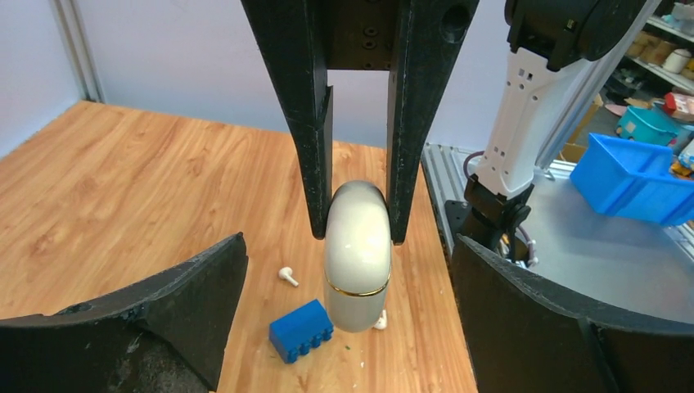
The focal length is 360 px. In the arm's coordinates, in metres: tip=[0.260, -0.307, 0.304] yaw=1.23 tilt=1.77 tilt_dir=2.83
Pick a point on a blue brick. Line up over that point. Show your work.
Blue brick: at (302, 329)
Where the gripper would land: (350, 240)
Offset right in the image ≈ -0.015 m
Offset up in the image ≈ 0.107 m (measured in the arm's xy plane; from this camera angle, the point appears below the landing spot)
Image right, in the arm's axes = (cos(yaw), sin(yaw)) = (cos(1.23), sin(1.23)) = (0.334, 0.942)
Image up, in the arm's axes = (-sin(yaw), cos(yaw)) = (-0.942, 0.334)
Move = offset right × image right + offset up × image up = -0.015 × (0.334, 0.942) + 0.107 × (-0.942, 0.334) = (-0.106, 0.022) m
Target = tip + move = (0.260, -0.307) + (-0.106, 0.022) = (0.154, -0.285) m
Length of the move = √((-0.106)² + 0.022²) = 0.108 m
Lined up already (within 0.02 m)? 0.108 ≥ 0.02, so no
